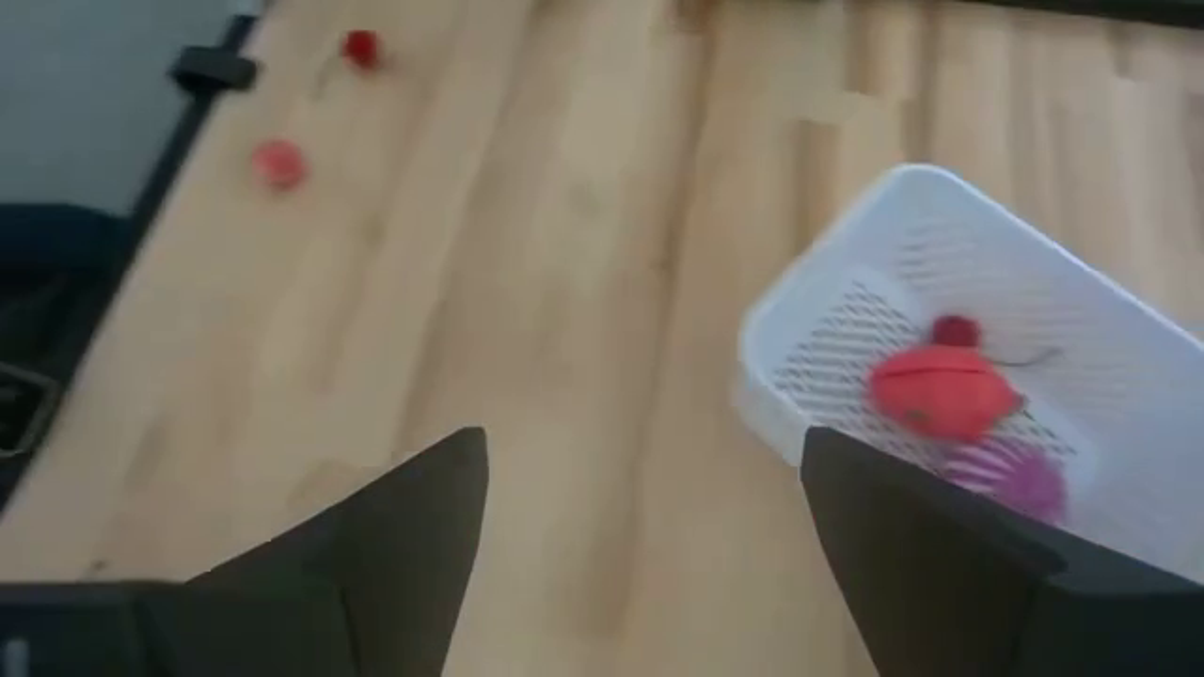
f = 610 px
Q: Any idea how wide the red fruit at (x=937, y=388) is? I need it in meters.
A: roughly 0.049 meters
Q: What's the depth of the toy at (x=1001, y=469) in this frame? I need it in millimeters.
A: Roughly 281 millimeters.
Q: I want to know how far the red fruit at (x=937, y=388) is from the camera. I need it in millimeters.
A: About 295 millimeters.
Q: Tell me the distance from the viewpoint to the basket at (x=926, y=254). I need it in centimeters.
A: Roughly 33.3 centimeters.
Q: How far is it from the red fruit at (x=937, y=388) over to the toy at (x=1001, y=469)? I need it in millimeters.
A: Best guess: 45 millimeters.
